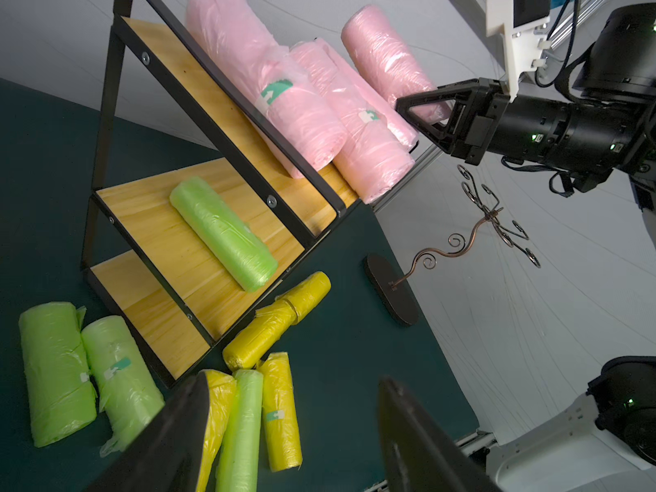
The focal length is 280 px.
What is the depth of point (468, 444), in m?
0.64
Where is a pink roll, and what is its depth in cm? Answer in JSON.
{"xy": [379, 52], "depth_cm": 29.4}
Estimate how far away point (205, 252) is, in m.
0.32
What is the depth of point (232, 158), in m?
0.18
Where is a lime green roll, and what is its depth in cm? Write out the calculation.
Position in the image: (223, 231)
Edges: (181, 182), (267, 281)
Span in the image = √((267 − 181)² + (281 − 182)²) = 131 px
Physical span ≈ 14.0 cm
Distance = focal length × physical span / span in the image = 280 × 14.0 / 131 = 29.9 cm
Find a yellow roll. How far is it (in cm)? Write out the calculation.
Position in the image: (280, 422)
Edges: (262, 413), (295, 409)
Span in the image = √((295 − 262)² + (413 − 409)²) = 33 px
Physical span ≈ 4.8 cm
Distance = focal length × physical span / span in the image = 280 × 4.8 / 33 = 40.7 cm
